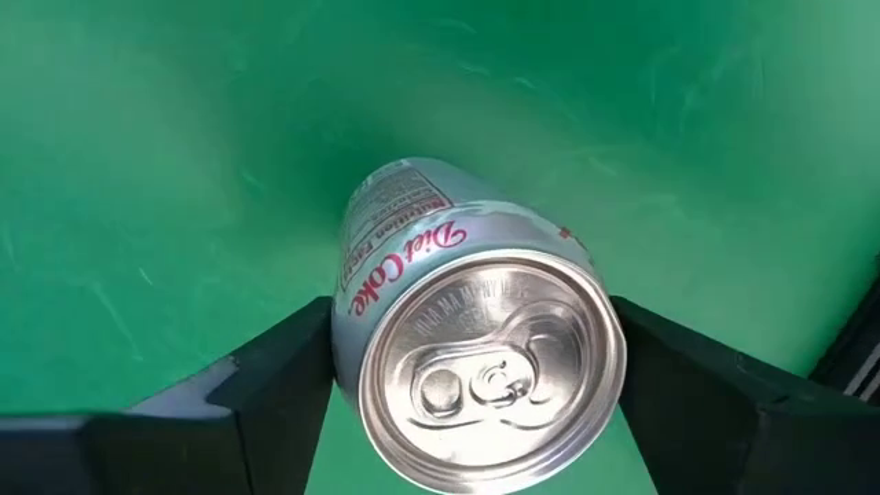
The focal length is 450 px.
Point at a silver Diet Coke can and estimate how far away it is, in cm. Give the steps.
Location: (481, 371)
Edges: (391, 466), (534, 212)
Size in pixels = sqrt((534 - 391)**2 + (466 - 212)**2) = 291 px
Physical size ~ 6.3 cm
Distance = focal length * physical size / size in pixels = 450 * 6.3 / 291 = 9.7 cm
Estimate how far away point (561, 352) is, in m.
0.097
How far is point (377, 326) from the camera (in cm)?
8.7
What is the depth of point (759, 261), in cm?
24.3
